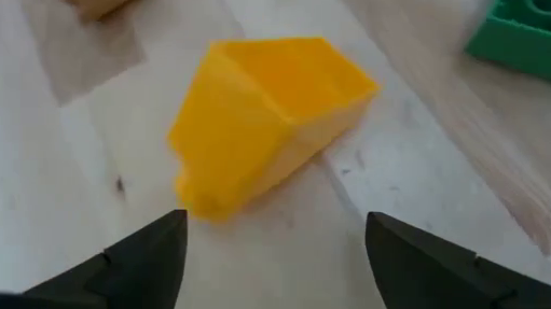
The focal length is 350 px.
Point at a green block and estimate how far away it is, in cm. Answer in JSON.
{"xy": [531, 38], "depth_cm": 11.6}
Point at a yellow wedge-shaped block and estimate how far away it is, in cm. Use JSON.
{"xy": [279, 94], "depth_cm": 9.8}
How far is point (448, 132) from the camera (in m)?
0.131
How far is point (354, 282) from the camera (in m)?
0.122
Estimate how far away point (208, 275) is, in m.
0.130
